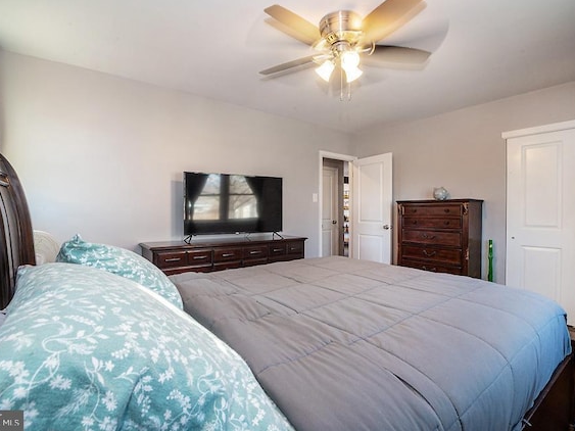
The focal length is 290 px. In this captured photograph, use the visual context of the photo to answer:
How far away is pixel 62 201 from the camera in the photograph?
268cm

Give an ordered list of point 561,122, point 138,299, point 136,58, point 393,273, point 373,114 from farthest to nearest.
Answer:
point 373,114 → point 561,122 → point 136,58 → point 393,273 → point 138,299

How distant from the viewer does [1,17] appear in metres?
2.02

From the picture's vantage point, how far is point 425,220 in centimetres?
382

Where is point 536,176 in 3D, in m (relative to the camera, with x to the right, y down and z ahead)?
(2.86, -0.45, 3.38)

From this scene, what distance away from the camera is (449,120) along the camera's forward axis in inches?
160

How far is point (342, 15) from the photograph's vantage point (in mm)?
1922

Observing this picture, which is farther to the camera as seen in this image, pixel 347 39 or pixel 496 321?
pixel 347 39

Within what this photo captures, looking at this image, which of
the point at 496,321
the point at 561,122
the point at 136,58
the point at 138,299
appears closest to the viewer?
the point at 138,299

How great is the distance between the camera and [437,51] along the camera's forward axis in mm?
2510

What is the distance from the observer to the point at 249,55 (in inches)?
101

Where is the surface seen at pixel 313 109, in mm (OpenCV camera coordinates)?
(348, -1471, 3993)

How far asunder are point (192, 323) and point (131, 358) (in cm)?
29

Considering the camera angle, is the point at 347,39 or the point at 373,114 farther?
the point at 373,114

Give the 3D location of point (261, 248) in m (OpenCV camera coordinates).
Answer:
(-0.32, 0.40, 3.48)

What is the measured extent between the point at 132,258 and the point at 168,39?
199 centimetres

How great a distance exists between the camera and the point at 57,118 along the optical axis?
266 cm

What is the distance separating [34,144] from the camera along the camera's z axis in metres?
2.56

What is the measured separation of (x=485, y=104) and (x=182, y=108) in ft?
12.5

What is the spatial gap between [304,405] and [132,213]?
9.72 feet

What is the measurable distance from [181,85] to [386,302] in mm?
3062

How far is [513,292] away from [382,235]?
3.02 meters
